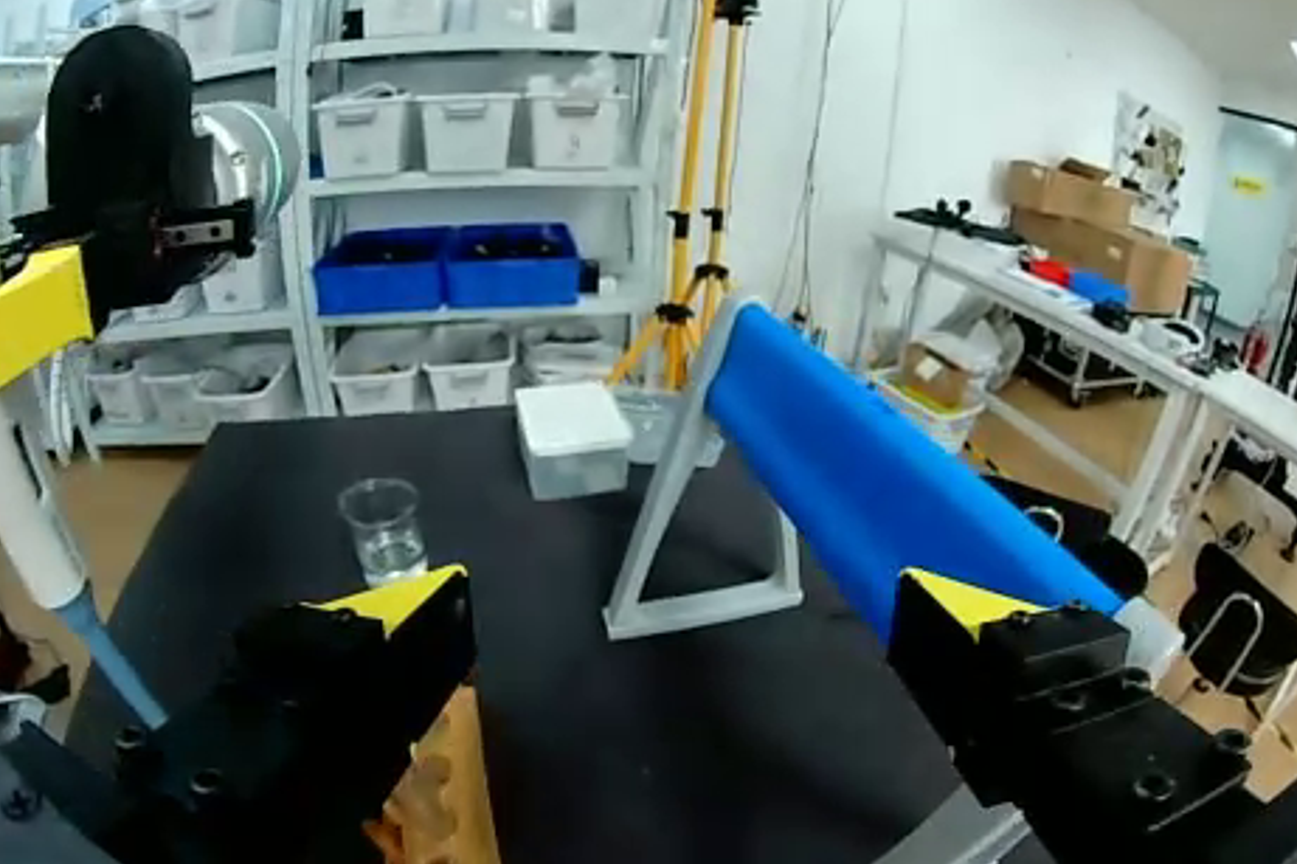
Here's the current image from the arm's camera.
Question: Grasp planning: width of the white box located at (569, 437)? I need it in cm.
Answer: Approximately 11.1 centimeters.

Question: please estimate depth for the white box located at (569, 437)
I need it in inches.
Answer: Approximately 22.8 inches.

